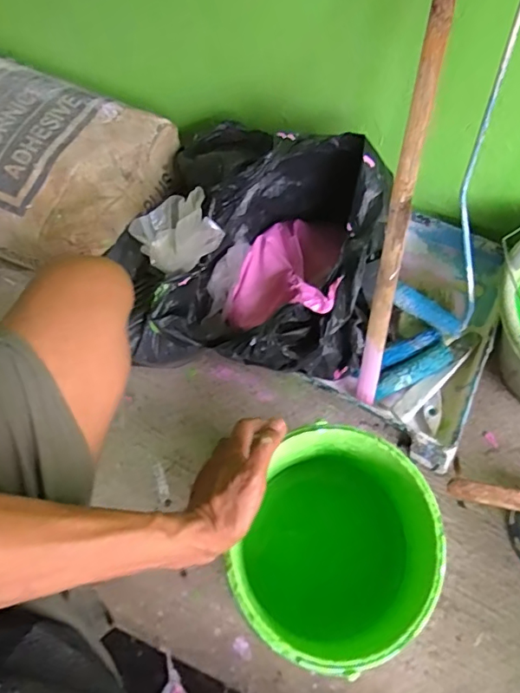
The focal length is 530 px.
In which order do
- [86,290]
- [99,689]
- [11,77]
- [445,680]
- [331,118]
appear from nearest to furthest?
[99,689] → [86,290] → [445,680] → [331,118] → [11,77]

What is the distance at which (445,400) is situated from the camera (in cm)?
65.1

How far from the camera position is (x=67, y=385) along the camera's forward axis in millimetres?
456

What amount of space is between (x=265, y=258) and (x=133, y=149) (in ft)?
0.782

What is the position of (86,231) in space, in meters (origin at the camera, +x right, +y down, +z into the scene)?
(-0.215, -0.145, 0.657)

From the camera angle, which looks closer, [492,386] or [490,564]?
[490,564]

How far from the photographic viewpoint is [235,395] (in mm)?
713

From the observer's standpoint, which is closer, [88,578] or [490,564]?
[88,578]

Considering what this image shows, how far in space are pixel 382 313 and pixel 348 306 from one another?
3.9cm

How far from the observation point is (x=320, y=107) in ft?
2.115

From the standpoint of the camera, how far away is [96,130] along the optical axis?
69.7 cm

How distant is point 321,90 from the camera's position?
62.3cm

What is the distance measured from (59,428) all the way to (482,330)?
20.45 inches

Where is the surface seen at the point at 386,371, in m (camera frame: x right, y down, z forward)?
(0.159, 0.029, 0.658)

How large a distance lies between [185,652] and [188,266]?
16.26 inches

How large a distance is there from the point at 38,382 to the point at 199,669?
0.371 metres

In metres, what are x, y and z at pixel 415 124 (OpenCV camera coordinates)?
(0.141, -0.202, 0.453)

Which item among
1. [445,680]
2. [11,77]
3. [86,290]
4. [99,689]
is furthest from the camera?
[11,77]

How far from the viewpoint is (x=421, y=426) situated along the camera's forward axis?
0.638m

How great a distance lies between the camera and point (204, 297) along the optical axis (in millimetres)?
660

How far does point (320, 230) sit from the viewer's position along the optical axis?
69.4cm

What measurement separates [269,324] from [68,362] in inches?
7.56

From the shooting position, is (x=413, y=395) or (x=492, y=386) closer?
(x=413, y=395)
